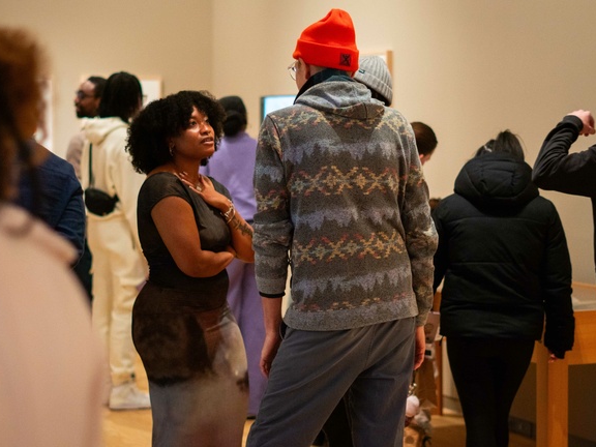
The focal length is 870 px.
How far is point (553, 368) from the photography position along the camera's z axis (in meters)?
3.53

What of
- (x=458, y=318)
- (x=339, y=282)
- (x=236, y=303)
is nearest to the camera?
(x=339, y=282)

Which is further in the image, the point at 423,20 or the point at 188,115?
the point at 423,20

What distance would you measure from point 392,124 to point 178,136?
0.83 m

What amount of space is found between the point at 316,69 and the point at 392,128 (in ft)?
0.85

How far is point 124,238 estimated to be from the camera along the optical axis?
4914 mm

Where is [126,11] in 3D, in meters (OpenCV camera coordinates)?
(-1.59, -1.96, 8.01)

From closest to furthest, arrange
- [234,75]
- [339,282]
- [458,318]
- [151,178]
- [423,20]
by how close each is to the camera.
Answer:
1. [339,282]
2. [151,178]
3. [458,318]
4. [423,20]
5. [234,75]

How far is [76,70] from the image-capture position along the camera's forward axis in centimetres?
786

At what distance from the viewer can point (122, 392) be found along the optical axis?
4987 millimetres

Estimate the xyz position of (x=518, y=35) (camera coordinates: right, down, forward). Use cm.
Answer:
(115, -98, 459)

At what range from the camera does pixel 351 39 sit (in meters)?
2.31

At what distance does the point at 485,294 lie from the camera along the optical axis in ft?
10.4

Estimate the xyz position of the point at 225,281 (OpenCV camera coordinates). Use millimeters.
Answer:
(-231, 185, 2740)

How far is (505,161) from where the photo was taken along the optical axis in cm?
326

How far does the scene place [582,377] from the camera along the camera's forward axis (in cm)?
426

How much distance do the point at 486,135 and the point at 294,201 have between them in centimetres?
286

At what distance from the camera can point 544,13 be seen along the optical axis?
4.43 meters

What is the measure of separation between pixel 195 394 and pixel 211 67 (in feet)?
20.1

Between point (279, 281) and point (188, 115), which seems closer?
point (279, 281)

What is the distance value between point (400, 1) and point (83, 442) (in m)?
5.04

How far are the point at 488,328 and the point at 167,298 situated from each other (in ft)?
4.02

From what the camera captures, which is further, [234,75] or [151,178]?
[234,75]
